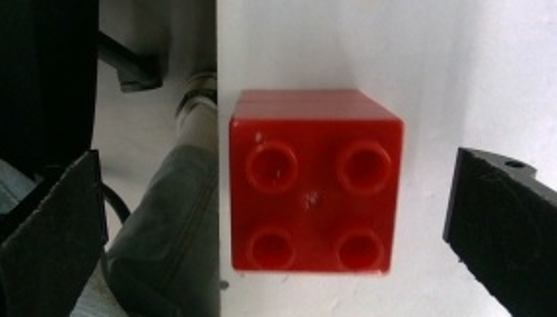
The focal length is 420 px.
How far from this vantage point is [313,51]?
4.42 inches

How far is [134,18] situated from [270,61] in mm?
548

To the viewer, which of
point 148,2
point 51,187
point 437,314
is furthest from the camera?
point 148,2

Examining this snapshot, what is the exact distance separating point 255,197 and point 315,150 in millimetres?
14

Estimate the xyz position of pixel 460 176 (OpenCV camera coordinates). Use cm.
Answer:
(4.0, 0.4, 9.9)

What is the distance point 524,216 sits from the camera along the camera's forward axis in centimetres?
8.1

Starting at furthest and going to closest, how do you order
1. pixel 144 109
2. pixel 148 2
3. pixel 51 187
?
pixel 144 109
pixel 148 2
pixel 51 187

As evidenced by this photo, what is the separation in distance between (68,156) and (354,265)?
0.251 m

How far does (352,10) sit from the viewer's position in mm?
110

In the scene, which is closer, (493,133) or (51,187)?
(51,187)

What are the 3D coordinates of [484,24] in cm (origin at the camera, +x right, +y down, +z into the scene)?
(5.2, -3.4, 11.4)

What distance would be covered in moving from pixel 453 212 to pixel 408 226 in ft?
0.079

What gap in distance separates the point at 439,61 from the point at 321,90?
3.2cm

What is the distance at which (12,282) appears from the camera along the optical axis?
0.199 feet

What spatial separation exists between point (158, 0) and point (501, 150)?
0.561 meters

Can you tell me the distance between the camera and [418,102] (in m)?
0.119

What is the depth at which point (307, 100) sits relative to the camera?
101 millimetres

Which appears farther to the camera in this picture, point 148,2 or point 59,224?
point 148,2

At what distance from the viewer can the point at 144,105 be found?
0.625 m

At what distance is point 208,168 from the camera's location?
41.9 cm

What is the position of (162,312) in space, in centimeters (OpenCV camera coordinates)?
(-7.3, 9.6, 25.8)

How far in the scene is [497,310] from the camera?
0.140 m
